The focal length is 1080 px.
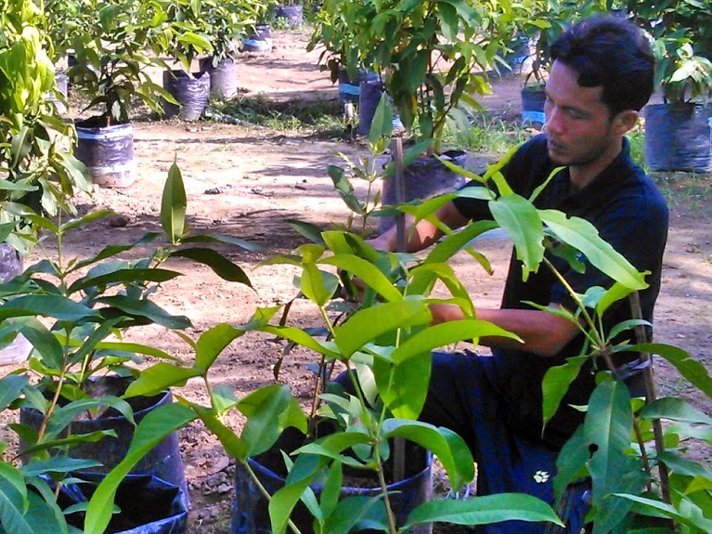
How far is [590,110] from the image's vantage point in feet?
7.82

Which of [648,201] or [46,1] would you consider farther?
[46,1]

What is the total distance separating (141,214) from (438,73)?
181 cm

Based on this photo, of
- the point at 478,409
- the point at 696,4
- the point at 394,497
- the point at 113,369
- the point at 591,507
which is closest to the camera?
the point at 591,507

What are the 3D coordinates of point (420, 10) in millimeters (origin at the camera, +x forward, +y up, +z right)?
(4866, 1147, 288)

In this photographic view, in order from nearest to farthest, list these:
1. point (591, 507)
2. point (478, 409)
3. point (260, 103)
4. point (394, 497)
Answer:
1. point (591, 507)
2. point (394, 497)
3. point (478, 409)
4. point (260, 103)

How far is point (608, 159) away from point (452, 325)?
1.60 metres

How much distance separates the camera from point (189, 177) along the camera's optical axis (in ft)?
22.2

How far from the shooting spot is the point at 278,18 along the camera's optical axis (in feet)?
48.9

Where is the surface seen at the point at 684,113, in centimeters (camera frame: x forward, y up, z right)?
(665, 92, 198)

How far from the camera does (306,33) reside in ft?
48.7

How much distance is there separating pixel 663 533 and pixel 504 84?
9745mm

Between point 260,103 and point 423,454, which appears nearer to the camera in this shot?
point 423,454

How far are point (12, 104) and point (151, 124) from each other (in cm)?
513

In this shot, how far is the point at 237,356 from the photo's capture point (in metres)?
3.87

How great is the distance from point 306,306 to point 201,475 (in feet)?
5.10

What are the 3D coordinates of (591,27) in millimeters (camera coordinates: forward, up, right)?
(2373, 518, 508)

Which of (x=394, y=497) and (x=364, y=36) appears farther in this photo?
(x=364, y=36)

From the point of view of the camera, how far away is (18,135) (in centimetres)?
366

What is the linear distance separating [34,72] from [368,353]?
2874 mm

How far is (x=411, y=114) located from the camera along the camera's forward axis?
17.3 ft

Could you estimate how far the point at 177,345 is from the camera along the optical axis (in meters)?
3.90

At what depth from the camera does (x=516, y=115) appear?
28.4 ft
